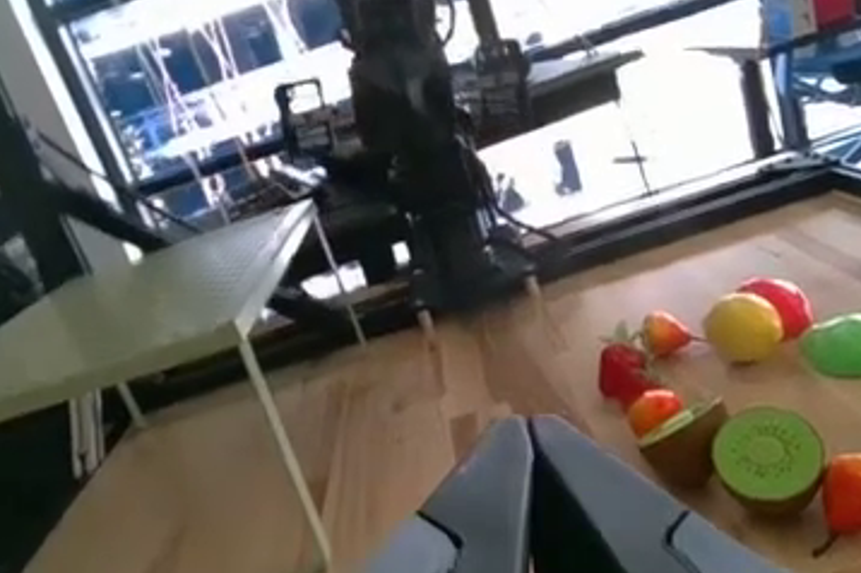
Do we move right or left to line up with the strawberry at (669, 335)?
Right
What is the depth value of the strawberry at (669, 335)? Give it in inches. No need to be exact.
21 in
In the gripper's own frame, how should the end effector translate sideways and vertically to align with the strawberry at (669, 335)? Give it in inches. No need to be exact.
5 in to the right / 6 in down
